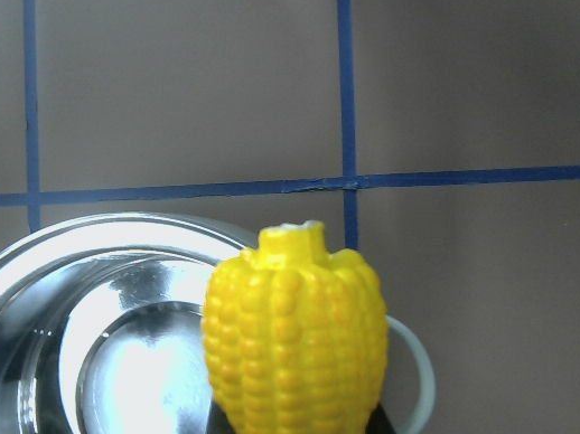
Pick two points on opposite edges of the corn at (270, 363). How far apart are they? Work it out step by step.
Real size ≈ 4.6 cm
Opposite edges: (206, 363), (385, 363)
Size in the image = 385 - 206 = 179 px
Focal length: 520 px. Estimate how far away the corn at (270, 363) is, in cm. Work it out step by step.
Depth = focal length × real size / size in the image = 520 × 4.6 / 179 = 13.4 cm
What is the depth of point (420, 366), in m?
0.258
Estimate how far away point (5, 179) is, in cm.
40.4
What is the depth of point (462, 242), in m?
0.374
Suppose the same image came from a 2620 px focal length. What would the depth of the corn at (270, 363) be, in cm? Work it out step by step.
Depth = focal length × real size / size in the image = 2620 × 4.6 / 179 = 67.3 cm
